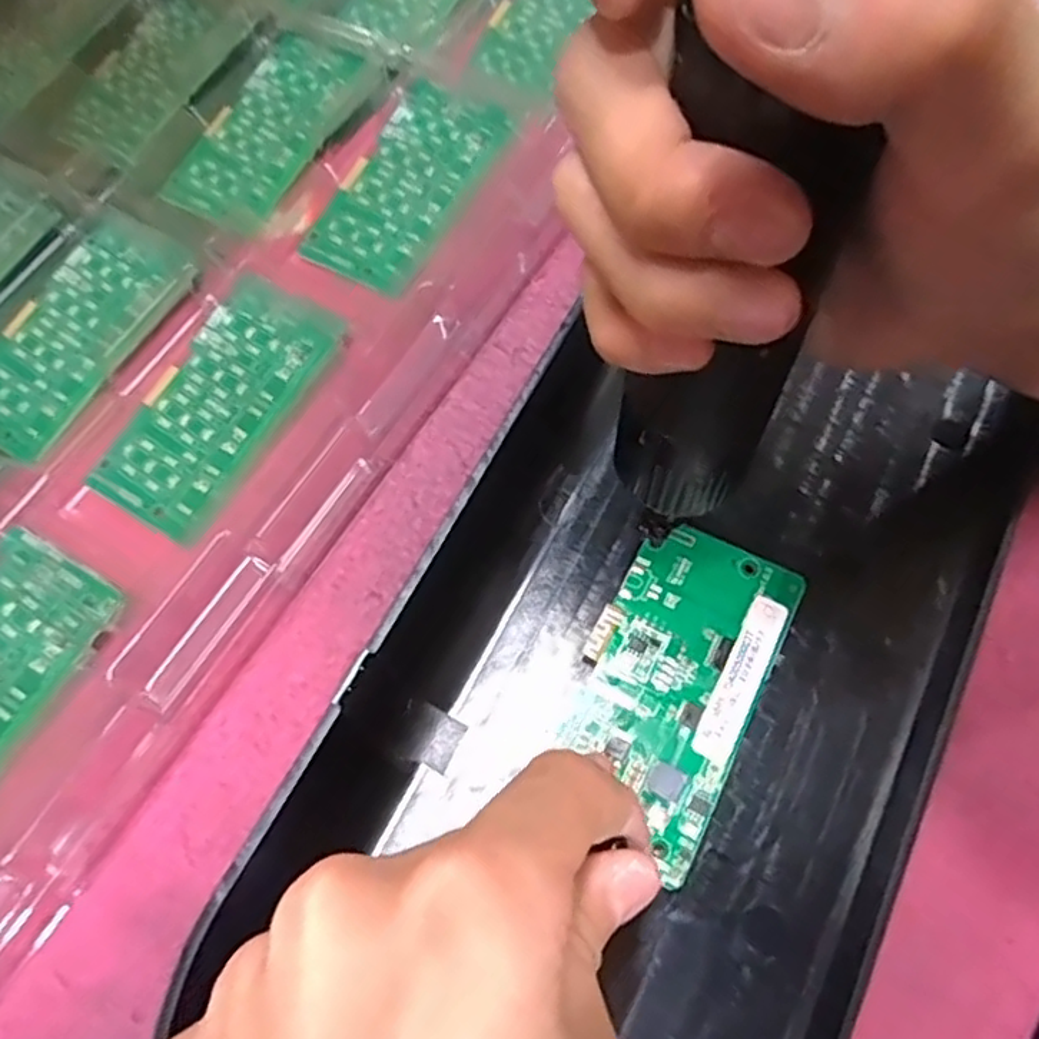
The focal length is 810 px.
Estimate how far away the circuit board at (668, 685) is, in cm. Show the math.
Opposite edges: (794, 572), (665, 888)
Real size ≈ 9.7 cm
Apparent size = √((794 - 665)² + (888 - 572)²) = 341 px
Depth = focal length · real size / apparent size = 810 · 9.7 / 341 = 23.0 cm
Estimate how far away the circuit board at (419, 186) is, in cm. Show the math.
Opposite edges: (467, 99), (345, 277)
Real size ≈ 8.3 cm
Apparent size = √((467 - 345)² + (277 - 99)²) = 216 px
Depth = focal length · real size / apparent size = 810 · 8.3 / 216 = 31.1 cm
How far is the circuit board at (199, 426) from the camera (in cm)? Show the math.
Opposite edges: (302, 299), (136, 517)
Real size ≈ 9.4 cm
Apparent size = √((302 - 136)² + (517 - 299)²) = 274 px
Depth = focal length · real size / apparent size = 810 · 9.4 / 274 = 27.8 cm
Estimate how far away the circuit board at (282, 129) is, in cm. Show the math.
Opposite edges: (339, 47), (201, 217)
Real size ≈ 9.0 cm
Apparent size = √((339 - 201)² + (217 - 47)²) = 219 px
Depth = focal length · real size / apparent size = 810 · 9.0 / 219 = 33.3 cm
